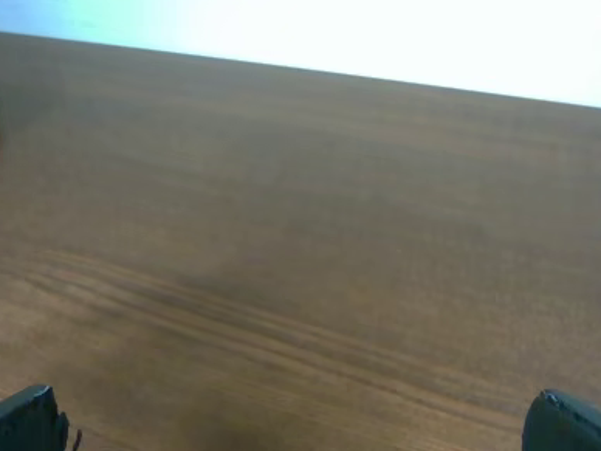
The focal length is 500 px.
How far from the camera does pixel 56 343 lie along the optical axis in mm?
288

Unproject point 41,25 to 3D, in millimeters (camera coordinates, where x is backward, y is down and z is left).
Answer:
(-704, -283, 368)

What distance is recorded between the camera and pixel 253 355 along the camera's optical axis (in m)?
0.283

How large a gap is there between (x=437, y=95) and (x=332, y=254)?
298mm

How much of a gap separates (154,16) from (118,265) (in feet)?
1.406

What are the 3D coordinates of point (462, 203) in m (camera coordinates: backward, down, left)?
(-0.401, -0.017, -0.128)

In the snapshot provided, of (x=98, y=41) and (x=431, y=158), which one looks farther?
(x=98, y=41)

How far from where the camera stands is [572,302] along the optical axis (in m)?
0.317

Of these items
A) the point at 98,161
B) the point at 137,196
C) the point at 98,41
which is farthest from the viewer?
the point at 98,41

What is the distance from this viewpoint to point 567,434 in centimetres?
8.2

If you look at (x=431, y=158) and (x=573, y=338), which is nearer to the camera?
(x=573, y=338)

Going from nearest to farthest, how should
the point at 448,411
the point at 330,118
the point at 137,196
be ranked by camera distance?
the point at 448,411, the point at 137,196, the point at 330,118

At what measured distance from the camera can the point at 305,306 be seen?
1.028 ft

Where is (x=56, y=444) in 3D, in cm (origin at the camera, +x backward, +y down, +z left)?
(-9.3, 4.1, 4.6)

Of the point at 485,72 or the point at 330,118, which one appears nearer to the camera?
the point at 330,118

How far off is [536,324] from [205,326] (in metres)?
0.199

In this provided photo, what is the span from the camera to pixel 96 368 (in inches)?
10.83

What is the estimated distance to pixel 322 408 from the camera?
0.846ft

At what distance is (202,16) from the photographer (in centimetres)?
62.2

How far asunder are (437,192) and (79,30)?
55.7 cm

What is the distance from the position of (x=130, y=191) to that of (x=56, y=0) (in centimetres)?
42.5

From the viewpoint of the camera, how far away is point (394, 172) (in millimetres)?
435

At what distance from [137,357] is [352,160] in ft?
0.841
